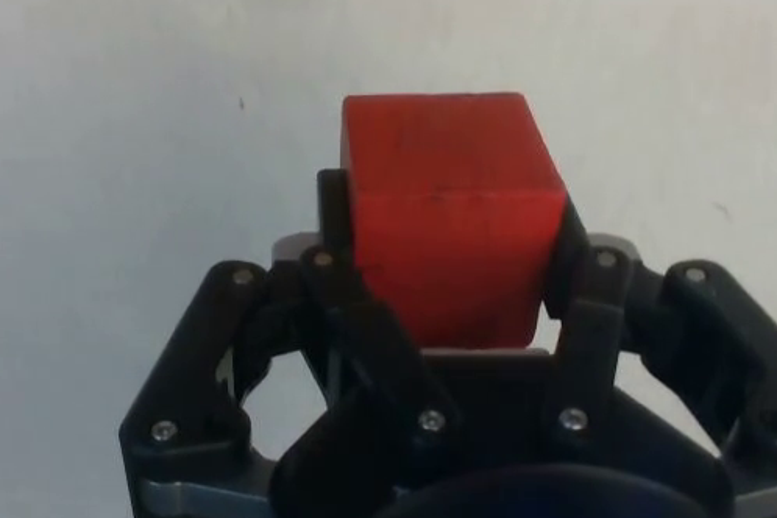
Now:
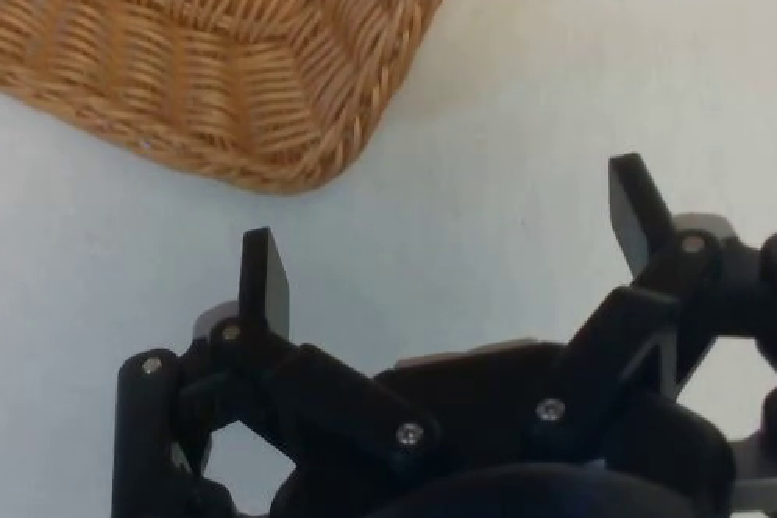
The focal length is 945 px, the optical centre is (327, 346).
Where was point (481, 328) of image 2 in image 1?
hidden
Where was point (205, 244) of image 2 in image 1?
[202, 27]
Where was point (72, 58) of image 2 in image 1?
out of view
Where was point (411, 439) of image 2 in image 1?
moved
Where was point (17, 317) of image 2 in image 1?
out of view
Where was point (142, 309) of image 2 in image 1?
[121, 88]
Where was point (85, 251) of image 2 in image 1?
[77, 12]
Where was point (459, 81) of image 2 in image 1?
out of view
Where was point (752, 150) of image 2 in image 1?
[704, 29]
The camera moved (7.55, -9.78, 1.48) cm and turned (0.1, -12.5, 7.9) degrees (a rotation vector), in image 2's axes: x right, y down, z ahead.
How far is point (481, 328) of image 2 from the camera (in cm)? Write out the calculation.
Same point in image 1: hidden, so can't triangulate
Depth by eye ≈ 45.1 cm
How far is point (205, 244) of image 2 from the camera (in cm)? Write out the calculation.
Same point in image 1: (202, 27)
Lens distortion: small
Corrected for the turn = (202, 27) rotated by (-0.1, 12.5, -7.9) degrees = (366, 38)
Shift in y = 38 - 244 = -206 px
Pixels from centre = 38 - 346 = -308 px
Depth = (focal length * move down - pixels from centre * move ahead) / shift = (945 * (-9.78) - (-308) * 1.48) / (-206) = (-9242.1 - (-455.84)) / (-206) = -8786.26 / (-206) = 42.7 cm
